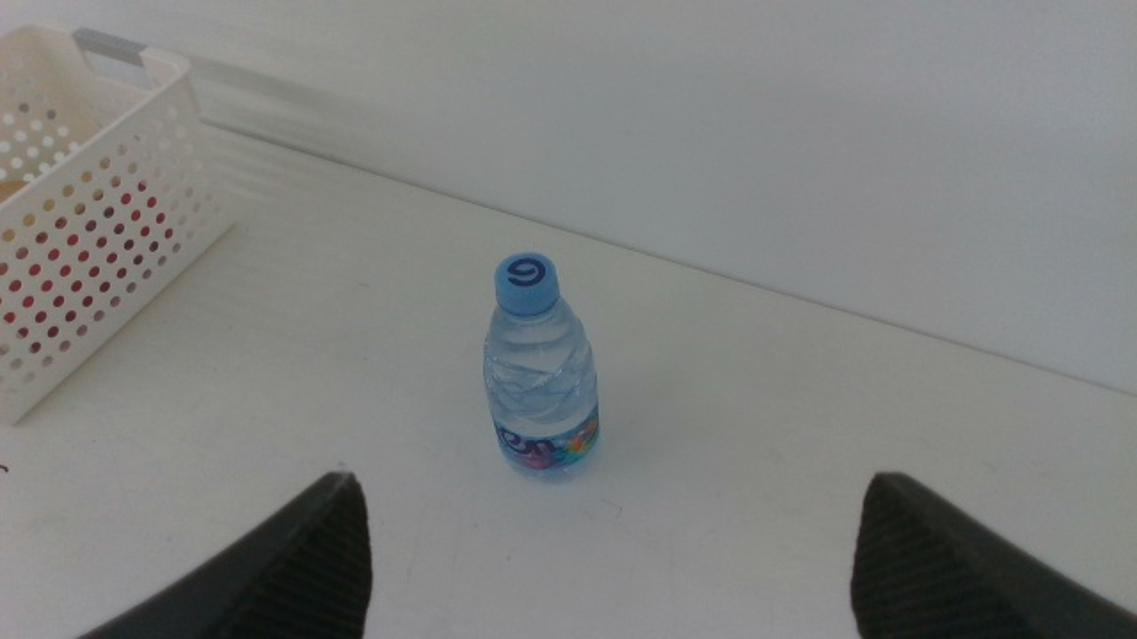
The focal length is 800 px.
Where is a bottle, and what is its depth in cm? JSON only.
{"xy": [539, 366], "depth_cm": 41.6}
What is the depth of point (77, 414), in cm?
55.1
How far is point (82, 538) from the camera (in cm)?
48.8
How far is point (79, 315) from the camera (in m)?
0.554
